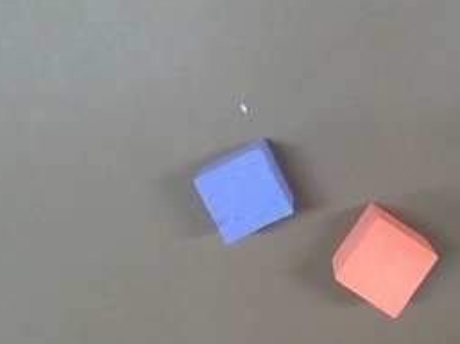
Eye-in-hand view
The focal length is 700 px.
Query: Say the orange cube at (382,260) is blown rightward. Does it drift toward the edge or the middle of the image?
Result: The edge.
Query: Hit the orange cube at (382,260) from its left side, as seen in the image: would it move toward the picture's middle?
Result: No.
